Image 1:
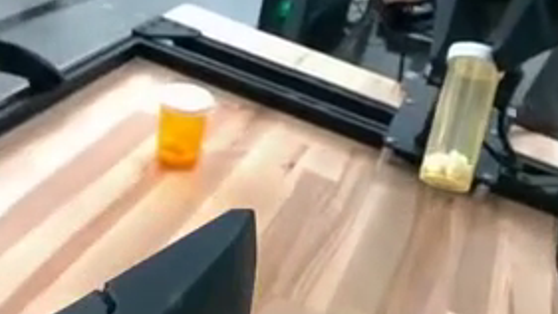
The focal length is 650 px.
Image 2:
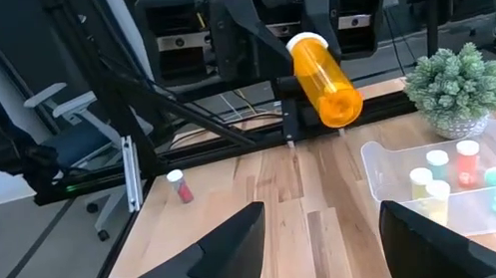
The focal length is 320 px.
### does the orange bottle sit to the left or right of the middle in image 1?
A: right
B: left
B

